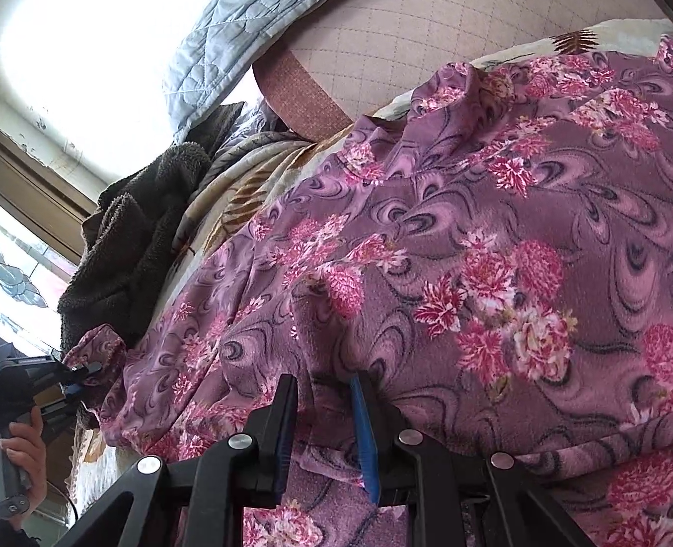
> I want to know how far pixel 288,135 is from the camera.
39.3 centimeters
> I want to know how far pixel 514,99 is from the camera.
13.6 centimeters
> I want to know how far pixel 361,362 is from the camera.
11.0 centimeters
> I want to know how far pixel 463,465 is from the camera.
6.3 centimeters
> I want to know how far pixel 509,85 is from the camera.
14.0 centimeters
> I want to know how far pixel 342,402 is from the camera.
10.5 centimeters
